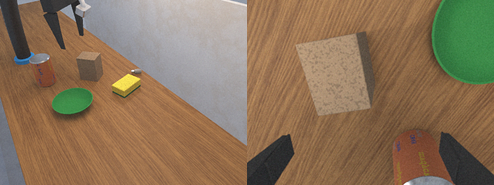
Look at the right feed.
Q1. Tell me the gap between the fingertips and the box.
A1. 0.080 m.

Q2. Tell me the gap between the fingertips and the can.
A2. 0.113 m.

Q3. Tell me the gap between the fingertips and the bowl.
A3. 0.224 m.

